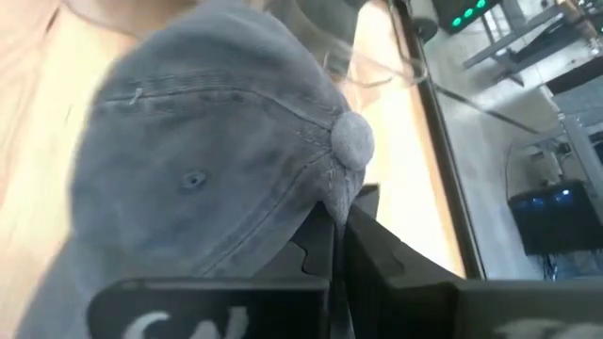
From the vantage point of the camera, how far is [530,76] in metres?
3.798

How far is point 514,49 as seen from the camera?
338.7 cm

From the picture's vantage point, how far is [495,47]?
299.7 centimetres

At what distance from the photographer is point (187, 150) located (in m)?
0.114

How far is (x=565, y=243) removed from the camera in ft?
7.000

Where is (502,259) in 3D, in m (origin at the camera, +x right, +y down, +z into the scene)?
(1.492, 0.655, 2.237)

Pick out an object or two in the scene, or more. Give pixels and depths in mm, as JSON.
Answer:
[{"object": "top button", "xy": [353, 141], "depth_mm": 97}]

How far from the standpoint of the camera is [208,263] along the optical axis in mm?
111

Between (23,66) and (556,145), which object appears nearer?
(23,66)

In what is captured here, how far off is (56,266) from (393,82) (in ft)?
1.469

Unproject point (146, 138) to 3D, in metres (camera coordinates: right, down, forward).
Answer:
(-0.059, -0.012, 0.117)

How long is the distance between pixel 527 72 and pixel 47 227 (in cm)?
483.6

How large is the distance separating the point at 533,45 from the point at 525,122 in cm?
83.5

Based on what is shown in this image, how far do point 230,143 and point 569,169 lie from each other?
320.0 centimetres

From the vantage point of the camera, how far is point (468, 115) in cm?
275.6

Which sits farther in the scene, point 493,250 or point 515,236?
point 515,236

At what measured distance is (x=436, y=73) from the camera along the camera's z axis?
267.3 cm
